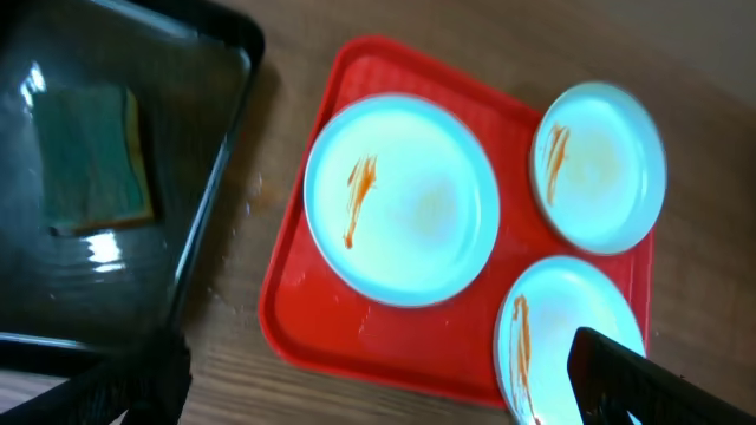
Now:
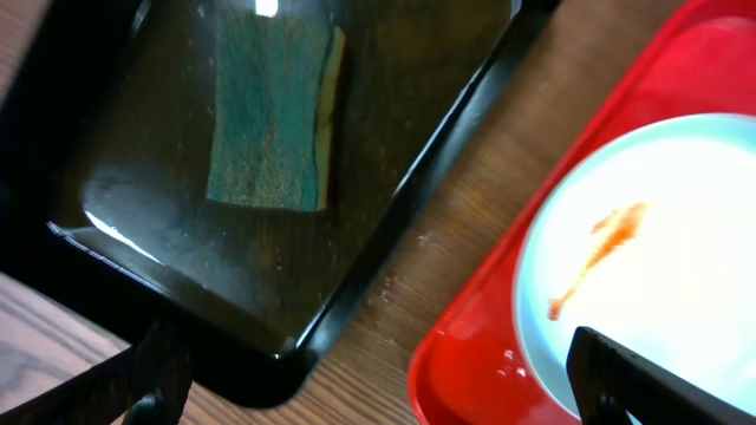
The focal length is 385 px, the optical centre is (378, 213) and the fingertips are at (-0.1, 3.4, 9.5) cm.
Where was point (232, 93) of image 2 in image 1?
[51, 149]
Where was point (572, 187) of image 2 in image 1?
[322, 157]
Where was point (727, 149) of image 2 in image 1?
[399, 115]
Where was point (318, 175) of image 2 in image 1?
[139, 184]
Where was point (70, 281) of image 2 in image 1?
out of view
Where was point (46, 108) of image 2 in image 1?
out of view
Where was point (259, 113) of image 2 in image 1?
[78, 155]
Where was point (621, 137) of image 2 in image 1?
[335, 118]
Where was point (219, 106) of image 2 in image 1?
[40, 161]
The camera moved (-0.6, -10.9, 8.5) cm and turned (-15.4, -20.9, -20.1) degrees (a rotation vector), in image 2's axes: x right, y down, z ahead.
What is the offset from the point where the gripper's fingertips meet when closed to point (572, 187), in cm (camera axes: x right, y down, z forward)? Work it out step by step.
Match in image 1: (322, 157)
Lens distortion: small
Corrected for the turn = (322, 157) rotated by (15.4, 20.9, 20.1) degrees = (509, 50)
Disparity in y = 50 − 187 = -137 px
Pixels from centre = 50 − 213 = -163 px
Depth = (focal length × move down − pixels from centre × move ahead) ÷ disparity = (385 × (-10.9) − (-163) × 8.5) ÷ (-137) = (-4196.5 − (-1385.5)) ÷ (-137) = -2811 ÷ (-137) = 20.5 cm
Right of the camera = (x − centre x) × depth ÷ focal length = (572 − 378) × 20.5 ÷ 385 = 10.3 cm
Down from the camera = (y − centre y) × depth ÷ focal length = (187 − 213) × 20.5 ÷ 385 = -1.4 cm
From the fingertips = (right, down, depth) − fingertips = (10.3, -1.4, 20.5) − (-0.1, 3.4, 9.5) = (10.4, -4.8, 11.0) cm
Between the fingers? no
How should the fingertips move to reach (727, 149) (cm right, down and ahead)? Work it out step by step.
Match in image 1: (399, 115)
Lens distortion: small
Corrected for the turn = (399, 115) rotated by (15.4, 20.9, 20.1) degrees = (623, 20)
Disparity in y = 20 − 149 = -129 px
Pixels from centre = 20 − 213 = -193 px
Depth = (focal length × move down − pixels from centre × move ahead) ÷ disparity = (385 × (-10.9) − (-193) × 8.5) ÷ (-129) = (-4196.5 − (-1640.5)) ÷ (-129) = -2556 ÷ (-129) = 19.8 cm
Right of the camera ≈ 18.2 cm
Down from the camera ≈ -3.3 cm
From the fingertips = (right, down, depth) − fingertips = (18.2, -3.3, 19.8) − (-0.1, 3.4, 9.5) = (18.3, -6.7, 10.3) cm
Between the fingers? no
